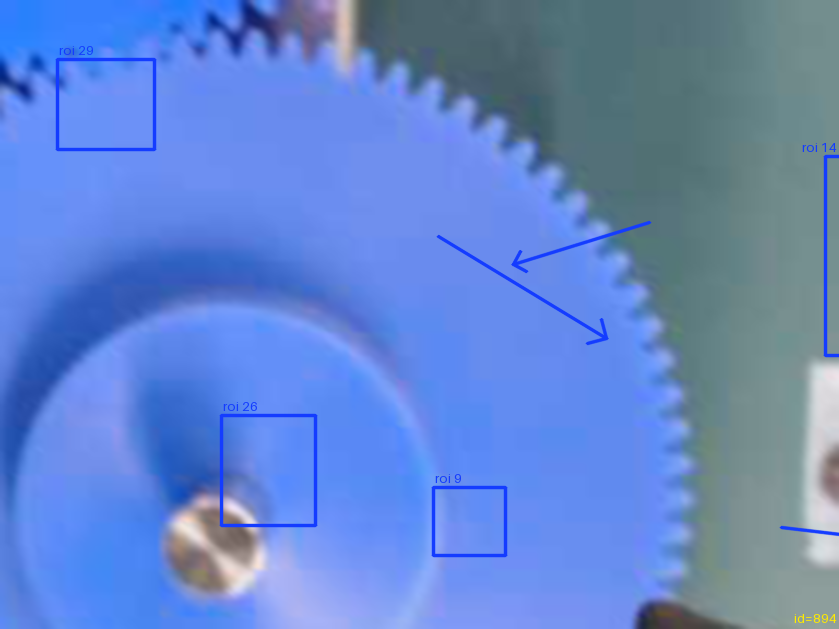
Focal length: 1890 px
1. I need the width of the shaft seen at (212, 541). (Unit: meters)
0.013 m.
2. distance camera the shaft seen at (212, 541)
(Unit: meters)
0.236 m.
